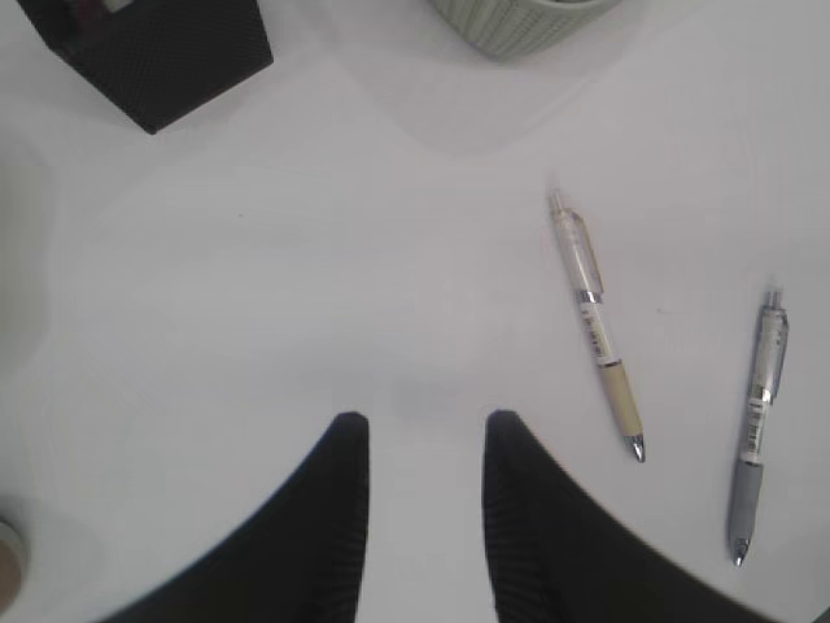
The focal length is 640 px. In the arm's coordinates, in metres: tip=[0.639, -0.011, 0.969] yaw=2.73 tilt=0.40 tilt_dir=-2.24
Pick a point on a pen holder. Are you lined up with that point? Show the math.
Pen holder: pixel (160, 57)
Going straight down, the gripper lands at: (379, 358)
Gap right in the image ≈ -0.088 m
Gap up in the image ≈ 0.121 m
Image right, in the arm's axes = (cos(yaw), sin(yaw)) = (cos(2.73), sin(2.73)) = (-0.916, 0.400)
Image up, in the arm's axes = (-sin(yaw), cos(yaw)) = (-0.400, -0.916)
Move = gap right · image right + gap up · image up = -0.088 · (-0.916, 0.400) + 0.121 · (-0.400, -0.916) = (0.032, -0.146) m
New position = tip + move = (0.639, -0.011) + (0.032, -0.146) = (0.671, -0.157) m
Distance to move = √(0.032² + (-0.146)²) = 0.149 m
Lined up (within 0.02 m)? 0.149 ≥ 0.02, so no
